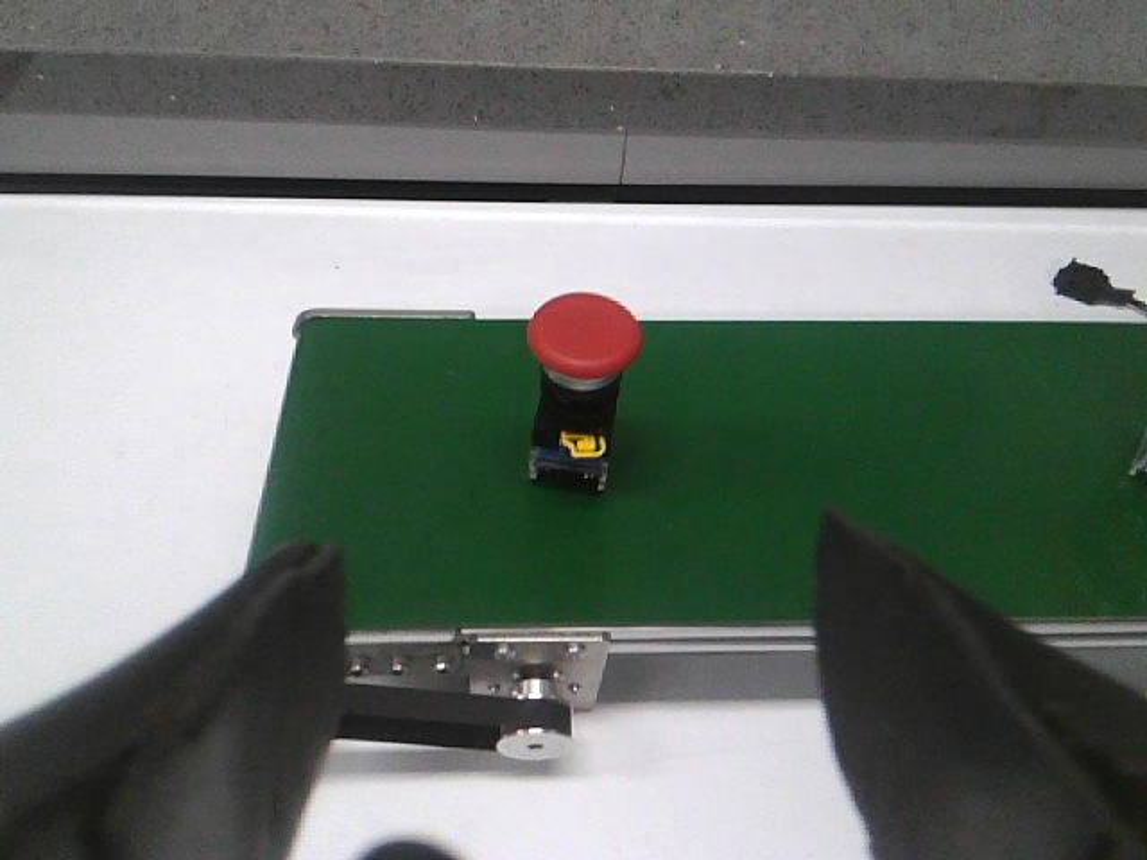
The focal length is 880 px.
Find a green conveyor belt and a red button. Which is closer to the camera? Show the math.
Green conveyor belt: pixel (977, 439), depth ≈ 37.1 cm
Red button: pixel (583, 335), depth ≈ 29.0 cm
Depths: 29.0 < 37.1
Closer: red button
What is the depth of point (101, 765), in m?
0.062
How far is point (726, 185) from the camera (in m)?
0.572
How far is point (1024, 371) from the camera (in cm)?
39.7
